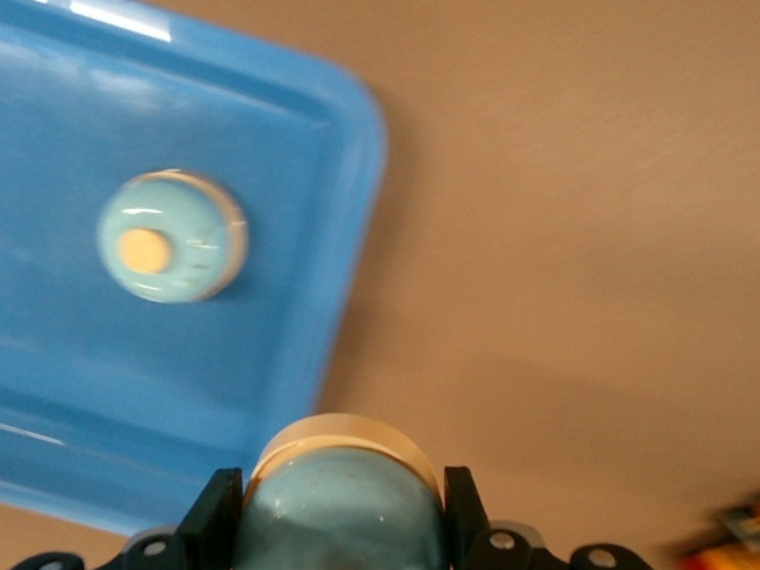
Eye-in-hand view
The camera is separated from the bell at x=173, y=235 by 22.9 centimeters.
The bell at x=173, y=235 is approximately 6.7 centimeters in width.
